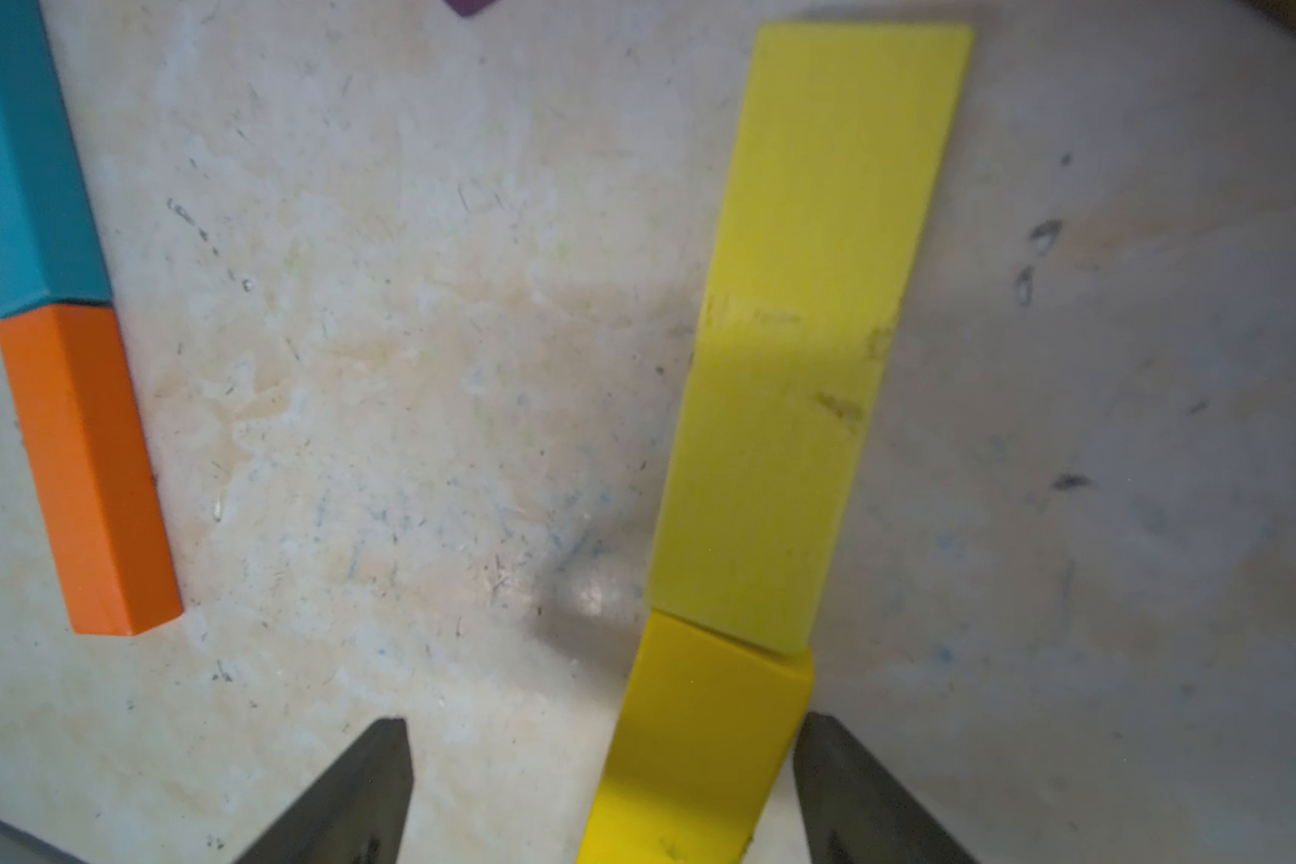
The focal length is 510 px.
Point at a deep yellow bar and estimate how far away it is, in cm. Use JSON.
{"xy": [701, 743], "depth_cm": 8.9}
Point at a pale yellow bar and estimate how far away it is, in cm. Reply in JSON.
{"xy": [818, 335], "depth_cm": 7.7}
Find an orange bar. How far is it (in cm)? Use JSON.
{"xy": [91, 470], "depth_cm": 13.8}
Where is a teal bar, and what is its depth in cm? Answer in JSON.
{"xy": [5, 132], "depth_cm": 12.7}
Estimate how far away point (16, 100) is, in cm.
12.8
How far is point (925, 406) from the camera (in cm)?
8.5
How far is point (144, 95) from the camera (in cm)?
13.1
